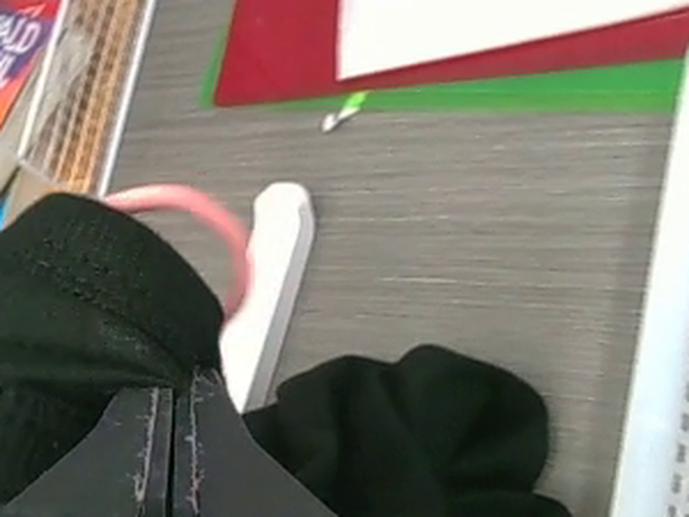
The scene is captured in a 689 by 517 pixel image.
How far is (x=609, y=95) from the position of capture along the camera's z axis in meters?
0.479

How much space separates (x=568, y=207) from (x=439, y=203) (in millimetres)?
67

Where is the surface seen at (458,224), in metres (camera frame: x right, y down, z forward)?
(0.057, -0.018, 0.487)

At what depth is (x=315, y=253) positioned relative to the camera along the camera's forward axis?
0.519 meters

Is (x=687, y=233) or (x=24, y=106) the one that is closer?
(x=687, y=233)

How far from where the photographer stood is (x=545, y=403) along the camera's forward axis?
0.431 meters

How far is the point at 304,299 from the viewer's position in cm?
51.0

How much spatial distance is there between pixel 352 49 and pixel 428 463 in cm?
27.2

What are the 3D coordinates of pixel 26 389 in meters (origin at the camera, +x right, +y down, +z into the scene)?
(-0.045, 0.019, 0.122)

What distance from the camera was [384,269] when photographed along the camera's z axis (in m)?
0.496

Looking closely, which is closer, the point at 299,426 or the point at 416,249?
the point at 299,426

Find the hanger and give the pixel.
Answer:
[205, 210]

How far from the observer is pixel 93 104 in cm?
63.0

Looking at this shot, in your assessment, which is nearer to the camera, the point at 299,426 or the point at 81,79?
the point at 299,426

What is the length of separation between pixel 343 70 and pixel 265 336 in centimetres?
17.4

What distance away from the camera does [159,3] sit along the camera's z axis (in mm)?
667

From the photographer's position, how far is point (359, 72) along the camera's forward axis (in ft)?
1.803

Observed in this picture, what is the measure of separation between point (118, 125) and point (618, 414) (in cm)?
39.1
